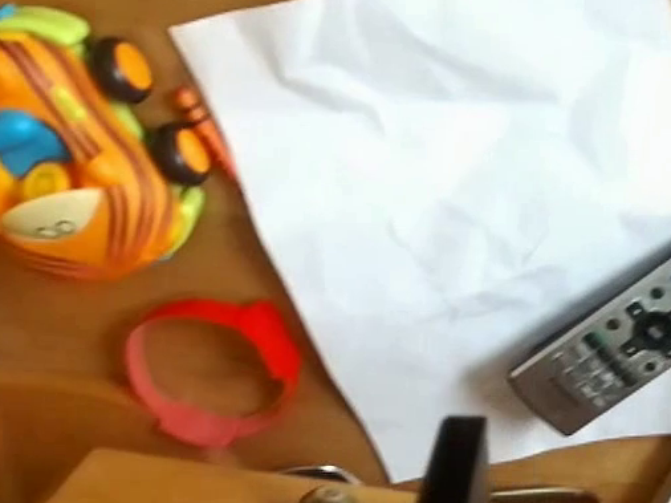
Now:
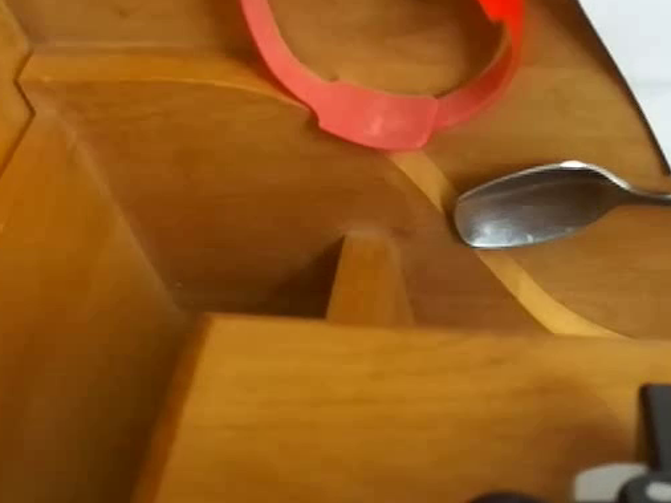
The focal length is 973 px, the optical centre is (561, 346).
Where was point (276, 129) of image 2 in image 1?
[132, 427]
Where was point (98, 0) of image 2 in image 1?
[35, 339]
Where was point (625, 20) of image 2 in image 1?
[359, 385]
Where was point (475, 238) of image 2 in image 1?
out of view
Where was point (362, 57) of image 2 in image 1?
[197, 389]
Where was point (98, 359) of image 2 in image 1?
out of view
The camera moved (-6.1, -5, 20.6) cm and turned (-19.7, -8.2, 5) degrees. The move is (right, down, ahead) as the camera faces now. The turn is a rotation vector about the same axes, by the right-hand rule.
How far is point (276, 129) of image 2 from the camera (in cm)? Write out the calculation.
Match in image 1: (132, 427)
Lens distortion: small
With the camera's turn undone = (132, 427) rotated by (19.7, 8.2, -5) degrees = (276, 122)
Disparity in y = 122 − 129 = -7 px, too small to triangulate
Depth ≈ 34.3 cm
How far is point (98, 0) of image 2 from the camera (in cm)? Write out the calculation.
Match in image 1: (35, 339)
Lens distortion: small
With the camera's turn undone = (35, 339) rotated by (19.7, 8.2, -5) degrees = (168, 43)
Disparity in x = 168 − 98 = 70 px
Pixels from centre = 168 − 561 = -393 px
Depth = (focal length × move right − pixels from centre × move ahead) ÷ disparity = (973 × (-6.1) − (-393) × 20.6) ÷ 70 = (-5935.3 − (-8095.8)) ÷ 70 = 2160.5 ÷ 70 = 30.9 cm
